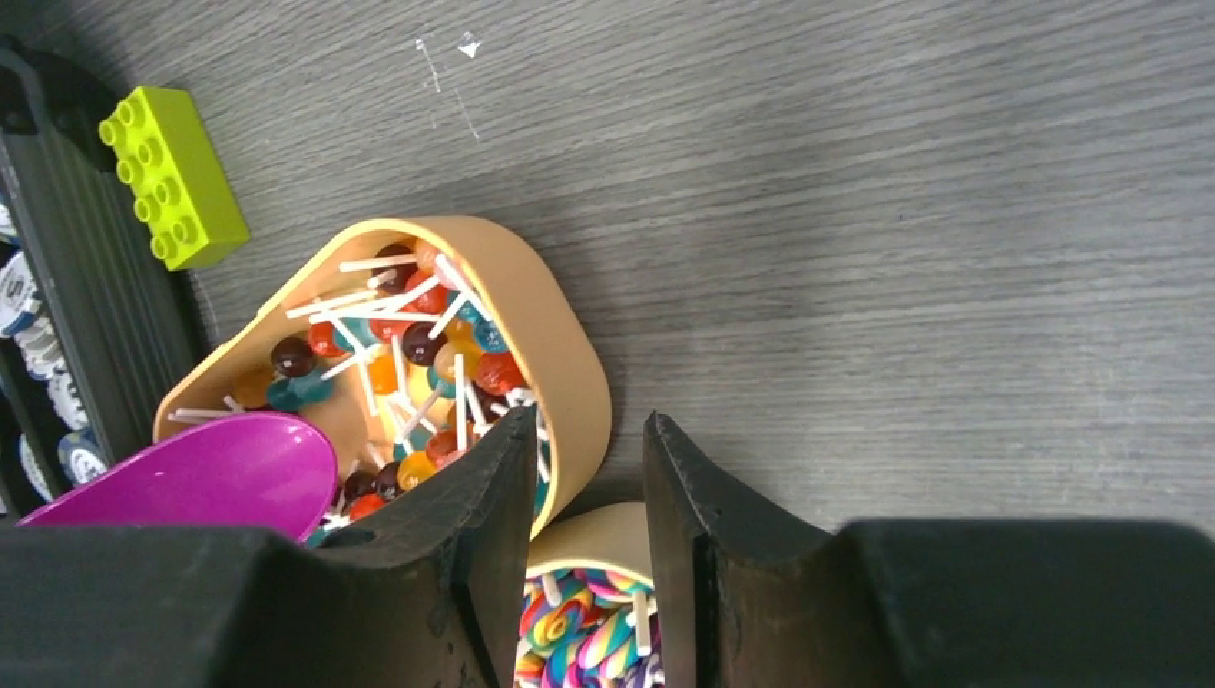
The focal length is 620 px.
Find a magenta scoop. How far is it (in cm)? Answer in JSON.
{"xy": [242, 472], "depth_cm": 20.9}
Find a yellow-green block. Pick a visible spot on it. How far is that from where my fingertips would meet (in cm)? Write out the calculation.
Where the fingertips would meet: pixel (587, 427), depth ≈ 14.9 cm
Yellow-green block: pixel (154, 132), depth ≈ 23.4 cm
Ahead = object depth - fingertip depth = 23.4 - 14.9 = 8.5 cm
Right of the fingertips ≈ -16.7 cm
Down from the fingertips ≈ -10.2 cm
Distance = sqrt(ahead^2 + right^2 + down^2) = sqrt(8.5^2 + (-16.7)^2 + (-10.2)^2) = 21.3 cm
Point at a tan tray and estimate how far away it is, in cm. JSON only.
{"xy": [507, 273], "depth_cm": 16.3}
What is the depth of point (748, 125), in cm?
16.0
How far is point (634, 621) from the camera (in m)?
0.173
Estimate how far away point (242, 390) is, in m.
0.237
